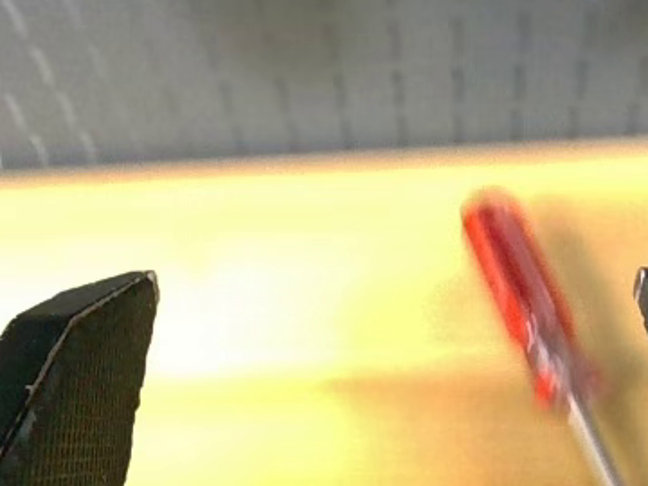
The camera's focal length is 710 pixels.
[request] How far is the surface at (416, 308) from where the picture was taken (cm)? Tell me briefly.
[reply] The surface at (416, 308) has a depth from the camera of 27.0 centimeters.
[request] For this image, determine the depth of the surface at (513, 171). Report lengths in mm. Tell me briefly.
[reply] The surface at (513, 171) sits 305 millimeters from the camera.
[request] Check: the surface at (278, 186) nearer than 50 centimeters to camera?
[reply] yes
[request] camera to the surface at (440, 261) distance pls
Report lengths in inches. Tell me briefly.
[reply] Looking through the camera, the surface at (440, 261) is about 11.0 inches away.
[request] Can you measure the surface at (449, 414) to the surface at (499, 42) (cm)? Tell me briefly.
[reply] The distance separating the surface at (449, 414) and the surface at (499, 42) is roughly 14.9 centimeters.
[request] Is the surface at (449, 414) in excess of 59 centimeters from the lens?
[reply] no
